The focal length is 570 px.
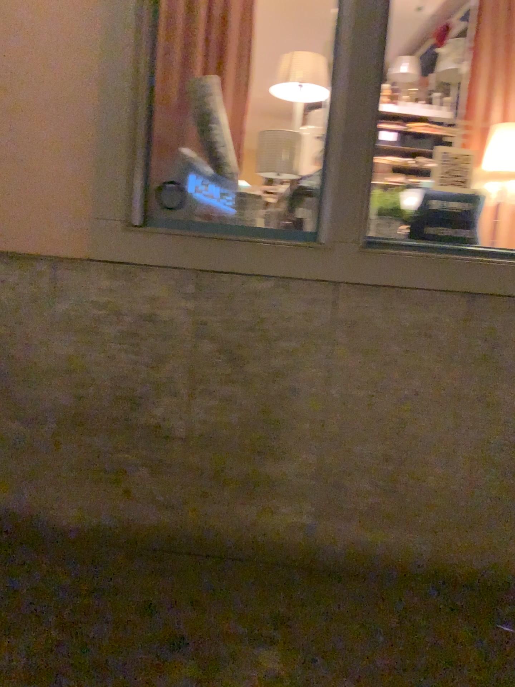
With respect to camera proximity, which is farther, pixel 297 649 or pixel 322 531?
pixel 322 531

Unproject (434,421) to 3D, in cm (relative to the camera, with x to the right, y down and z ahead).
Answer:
(81, 39, 259)

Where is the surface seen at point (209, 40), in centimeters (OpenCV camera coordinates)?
(-24, -148, 287)

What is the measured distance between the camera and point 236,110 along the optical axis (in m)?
2.91

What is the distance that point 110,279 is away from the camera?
8.07ft

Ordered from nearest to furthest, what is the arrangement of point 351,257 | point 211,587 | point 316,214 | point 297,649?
point 297,649
point 211,587
point 351,257
point 316,214

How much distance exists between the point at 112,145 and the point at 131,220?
32 centimetres

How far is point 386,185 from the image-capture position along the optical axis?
315 centimetres

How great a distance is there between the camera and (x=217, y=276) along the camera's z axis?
97.9 inches

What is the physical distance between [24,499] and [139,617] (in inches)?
31.4

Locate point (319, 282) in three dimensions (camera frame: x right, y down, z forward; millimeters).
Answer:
(276, -238, 2514)

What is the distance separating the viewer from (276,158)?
2.71 metres

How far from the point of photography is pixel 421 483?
2.61 meters

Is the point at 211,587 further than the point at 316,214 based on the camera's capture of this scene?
No

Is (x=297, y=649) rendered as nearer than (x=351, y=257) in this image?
Yes

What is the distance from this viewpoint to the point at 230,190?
8.78ft

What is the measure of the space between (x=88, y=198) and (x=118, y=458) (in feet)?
3.73

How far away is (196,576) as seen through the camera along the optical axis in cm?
238

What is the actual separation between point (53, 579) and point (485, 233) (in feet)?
7.95

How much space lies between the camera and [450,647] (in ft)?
7.23

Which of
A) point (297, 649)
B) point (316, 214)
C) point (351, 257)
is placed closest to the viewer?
point (297, 649)

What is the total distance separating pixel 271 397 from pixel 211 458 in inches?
15.0

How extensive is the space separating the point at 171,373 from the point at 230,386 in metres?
0.27
